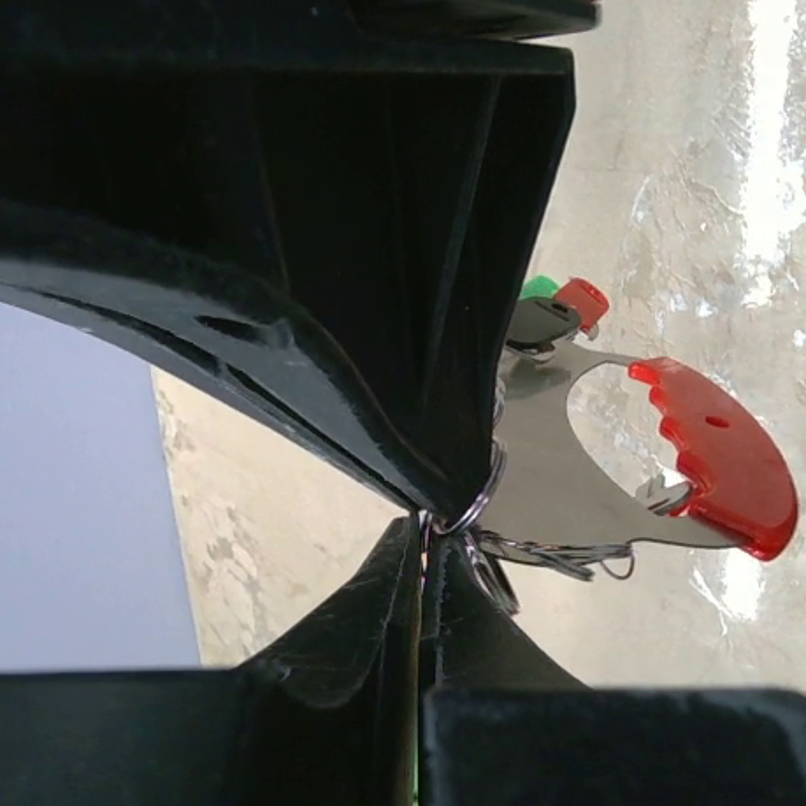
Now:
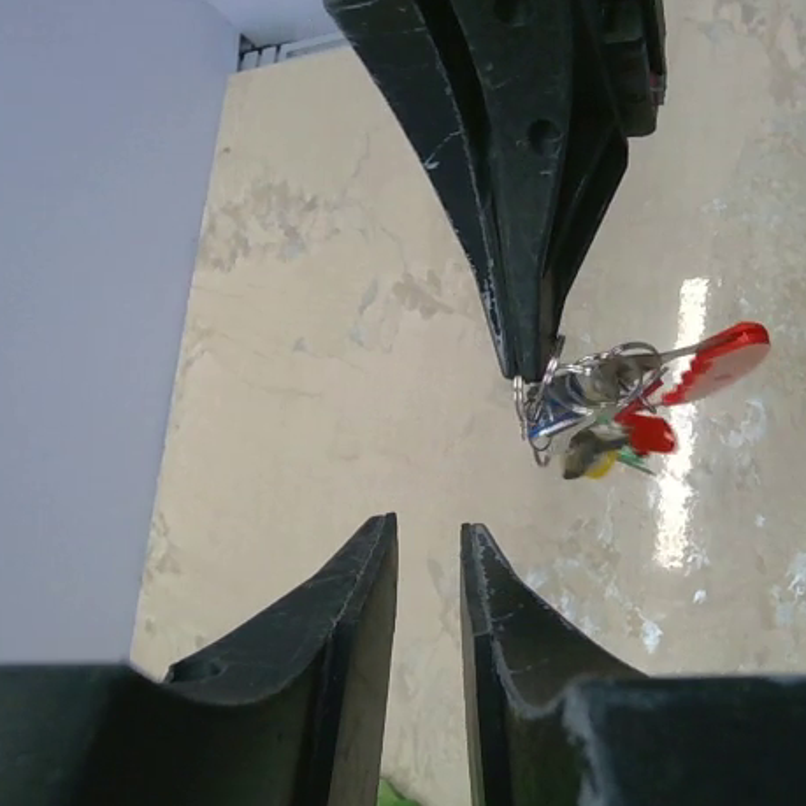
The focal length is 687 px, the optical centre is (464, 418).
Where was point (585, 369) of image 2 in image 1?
moved
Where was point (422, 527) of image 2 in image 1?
hidden
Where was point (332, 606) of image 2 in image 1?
on the gripper
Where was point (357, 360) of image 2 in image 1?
hidden
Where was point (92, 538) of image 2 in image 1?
[97, 432]
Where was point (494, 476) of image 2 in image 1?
hidden
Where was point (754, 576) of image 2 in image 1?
[793, 409]
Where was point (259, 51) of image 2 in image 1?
out of view
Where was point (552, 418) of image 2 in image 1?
moved
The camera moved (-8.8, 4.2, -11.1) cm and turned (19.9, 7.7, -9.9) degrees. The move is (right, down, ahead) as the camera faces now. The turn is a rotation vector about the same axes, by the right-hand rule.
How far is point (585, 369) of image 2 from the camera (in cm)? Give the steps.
Match in image 1: it moved, so can't triangulate
Estimated depth ≈ 21.1 cm
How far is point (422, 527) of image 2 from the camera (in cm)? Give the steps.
Match in image 1: hidden, so can't triangulate
Estimated depth ≈ 61.6 cm
